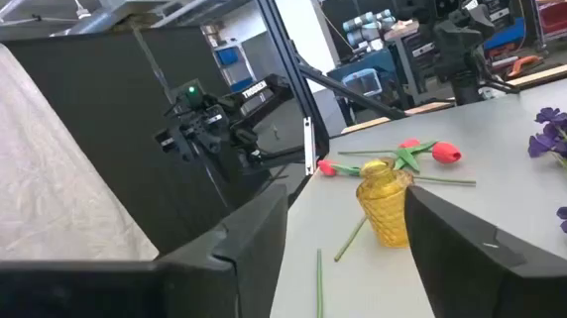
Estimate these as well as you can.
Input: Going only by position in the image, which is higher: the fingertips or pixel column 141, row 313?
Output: the fingertips
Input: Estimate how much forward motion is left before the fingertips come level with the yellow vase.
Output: 23.6 centimeters
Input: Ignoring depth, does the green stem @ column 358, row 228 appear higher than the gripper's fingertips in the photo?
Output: no
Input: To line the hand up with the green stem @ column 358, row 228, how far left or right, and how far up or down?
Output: right by 4.5 centimeters, then down by 22.0 centimeters
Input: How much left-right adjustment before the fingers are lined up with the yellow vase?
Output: right by 6.5 centimeters
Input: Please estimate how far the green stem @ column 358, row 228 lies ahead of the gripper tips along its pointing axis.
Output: 28.7 centimeters
